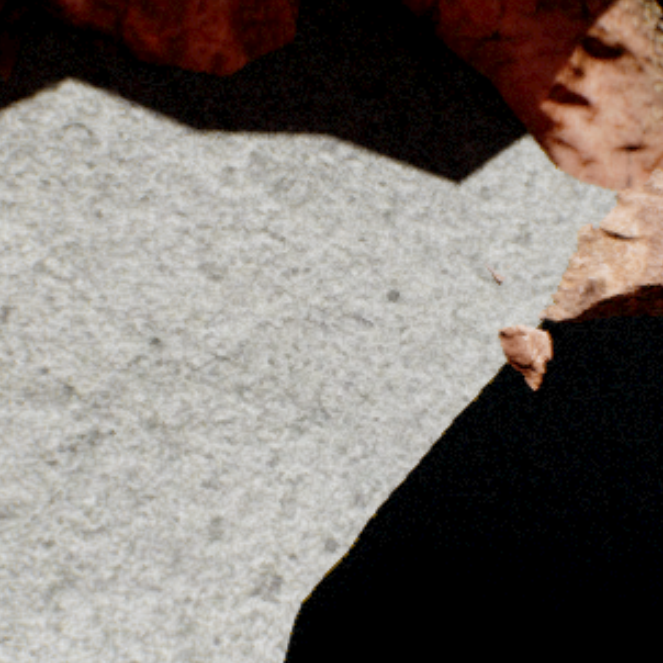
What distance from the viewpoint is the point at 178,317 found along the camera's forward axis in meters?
8.07

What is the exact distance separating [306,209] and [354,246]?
2.54 ft

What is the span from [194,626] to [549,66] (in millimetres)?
9376

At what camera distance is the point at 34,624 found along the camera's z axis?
6494 millimetres

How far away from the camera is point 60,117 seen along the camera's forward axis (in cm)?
839

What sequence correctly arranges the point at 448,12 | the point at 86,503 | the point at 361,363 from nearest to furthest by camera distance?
1. the point at 86,503
2. the point at 361,363
3. the point at 448,12

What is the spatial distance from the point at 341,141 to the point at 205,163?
6.28 feet

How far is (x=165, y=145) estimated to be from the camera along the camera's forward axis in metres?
8.70

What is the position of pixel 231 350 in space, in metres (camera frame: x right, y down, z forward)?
(-1.14, 0.24, 8.14)

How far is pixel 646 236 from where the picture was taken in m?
10.3

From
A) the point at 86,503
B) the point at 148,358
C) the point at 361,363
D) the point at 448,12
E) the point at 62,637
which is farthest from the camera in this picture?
the point at 448,12

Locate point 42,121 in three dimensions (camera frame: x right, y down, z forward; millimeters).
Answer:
(-3295, -2367, 8311)

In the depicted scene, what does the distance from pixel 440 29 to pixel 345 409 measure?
6194 mm

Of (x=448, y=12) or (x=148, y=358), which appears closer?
(x=148, y=358)

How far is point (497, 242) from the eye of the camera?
392 inches

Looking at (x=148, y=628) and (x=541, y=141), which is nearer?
(x=148, y=628)

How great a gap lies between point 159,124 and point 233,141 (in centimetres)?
91

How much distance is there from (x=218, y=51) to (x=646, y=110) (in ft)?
22.4

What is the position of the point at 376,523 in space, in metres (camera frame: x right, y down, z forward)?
(0.52, 2.22, 7.90)

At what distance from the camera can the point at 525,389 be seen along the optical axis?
9039mm

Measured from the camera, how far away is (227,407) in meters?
7.90

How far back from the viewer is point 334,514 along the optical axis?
7839 millimetres
